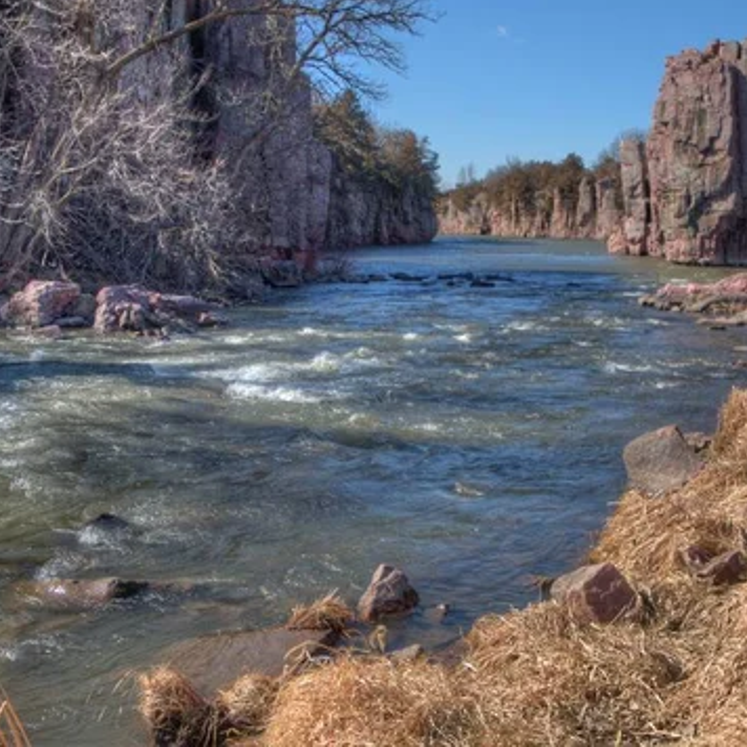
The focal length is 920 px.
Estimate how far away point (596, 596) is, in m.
3.956
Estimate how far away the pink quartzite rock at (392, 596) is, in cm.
457.0
